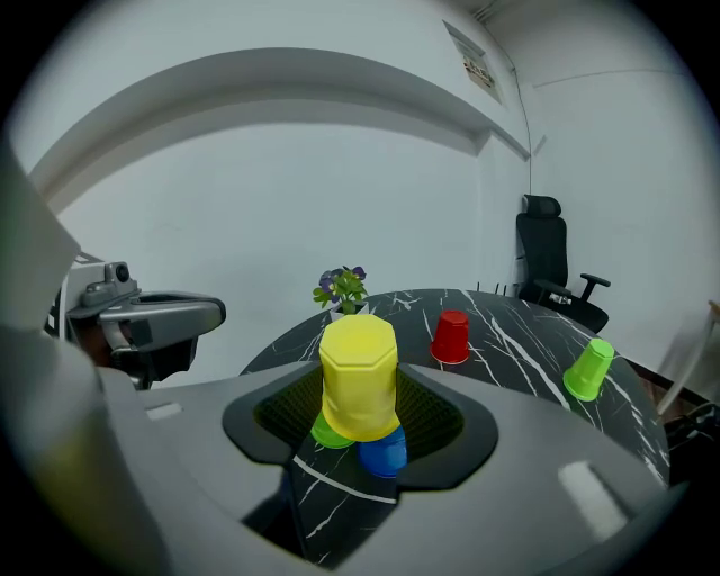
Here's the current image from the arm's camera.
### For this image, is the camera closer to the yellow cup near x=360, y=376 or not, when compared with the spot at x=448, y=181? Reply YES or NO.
YES.

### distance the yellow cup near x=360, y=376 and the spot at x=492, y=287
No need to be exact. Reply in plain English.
Best guess: 1.13 m.

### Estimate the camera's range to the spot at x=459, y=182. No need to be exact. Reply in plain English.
It's roughly 0.71 m from the lens.

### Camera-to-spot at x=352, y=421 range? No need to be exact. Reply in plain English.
The camera is 0.10 m from the spot at x=352, y=421.

